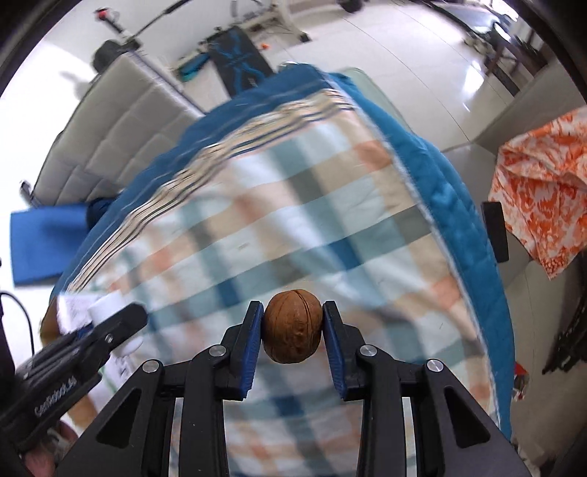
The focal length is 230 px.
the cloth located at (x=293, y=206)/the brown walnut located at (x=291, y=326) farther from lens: the cloth
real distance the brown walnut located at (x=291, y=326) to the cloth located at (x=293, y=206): 129 mm
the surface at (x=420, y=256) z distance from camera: 177 mm
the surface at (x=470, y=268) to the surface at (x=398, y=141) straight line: 138 mm
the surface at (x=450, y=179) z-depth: 175 mm
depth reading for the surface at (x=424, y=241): 176 mm
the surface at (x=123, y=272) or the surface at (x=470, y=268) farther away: the surface at (x=123, y=272)
